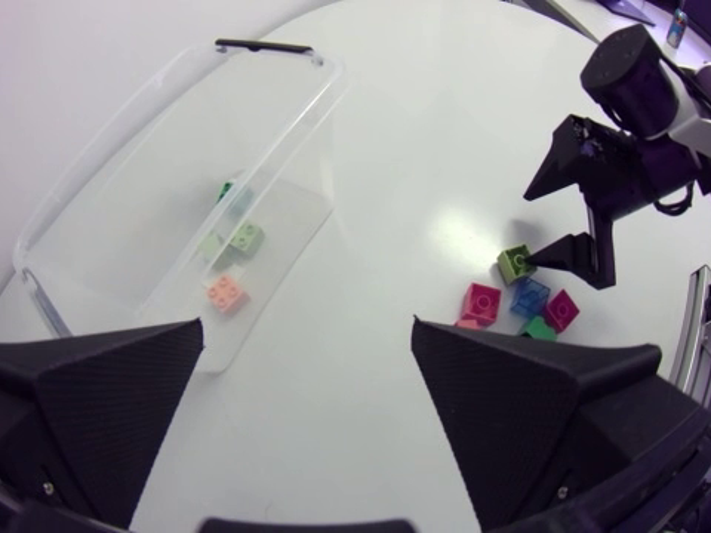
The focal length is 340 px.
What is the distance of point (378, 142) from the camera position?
1.341ft

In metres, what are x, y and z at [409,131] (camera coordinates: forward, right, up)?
(0.415, 0.076, 0.176)

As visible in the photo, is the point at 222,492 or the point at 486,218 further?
the point at 486,218

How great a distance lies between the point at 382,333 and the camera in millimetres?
317

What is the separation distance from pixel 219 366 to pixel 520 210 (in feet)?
1.206

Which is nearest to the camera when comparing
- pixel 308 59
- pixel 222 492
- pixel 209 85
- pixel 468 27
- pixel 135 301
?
pixel 308 59

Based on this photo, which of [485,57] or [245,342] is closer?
[245,342]

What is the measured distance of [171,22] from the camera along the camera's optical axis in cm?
38.7

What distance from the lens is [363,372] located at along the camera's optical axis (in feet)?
0.997

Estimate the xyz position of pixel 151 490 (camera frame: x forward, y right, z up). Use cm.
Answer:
(25.3, -20.5, -25.1)

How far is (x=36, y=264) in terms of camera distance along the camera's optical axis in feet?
0.611

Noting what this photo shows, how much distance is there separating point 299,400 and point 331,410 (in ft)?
0.101

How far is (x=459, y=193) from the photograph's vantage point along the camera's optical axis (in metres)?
0.372

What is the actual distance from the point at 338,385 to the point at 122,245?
0.257 metres

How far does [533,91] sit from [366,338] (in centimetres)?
47.0

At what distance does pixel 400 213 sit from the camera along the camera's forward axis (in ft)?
1.201

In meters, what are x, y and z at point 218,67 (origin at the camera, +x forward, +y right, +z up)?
(0.270, -0.131, 0.198)

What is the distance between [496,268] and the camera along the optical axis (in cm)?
33.4

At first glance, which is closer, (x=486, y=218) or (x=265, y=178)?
(x=265, y=178)

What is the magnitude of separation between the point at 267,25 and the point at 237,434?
72.8cm

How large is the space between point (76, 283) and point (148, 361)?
0.878 ft

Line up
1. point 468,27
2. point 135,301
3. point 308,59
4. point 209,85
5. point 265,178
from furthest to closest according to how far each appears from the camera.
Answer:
point 468,27
point 135,301
point 209,85
point 308,59
point 265,178

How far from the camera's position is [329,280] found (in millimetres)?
341
